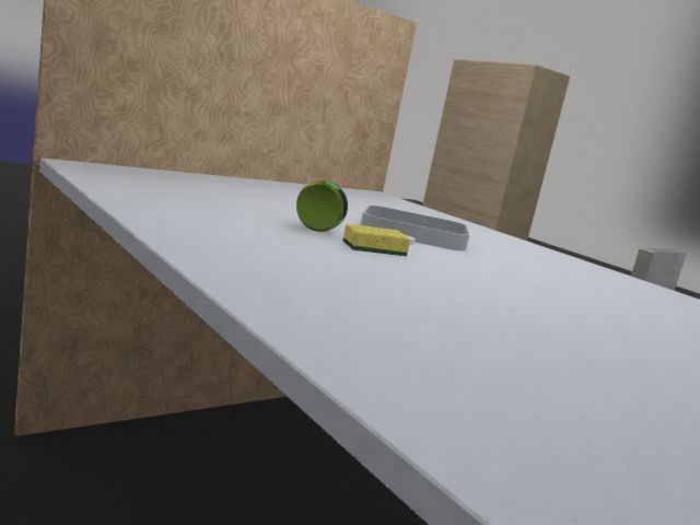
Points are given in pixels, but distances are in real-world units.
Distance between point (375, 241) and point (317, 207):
134 mm
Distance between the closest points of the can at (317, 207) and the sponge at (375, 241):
30 mm
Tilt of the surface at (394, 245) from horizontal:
89°
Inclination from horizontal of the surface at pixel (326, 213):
90°
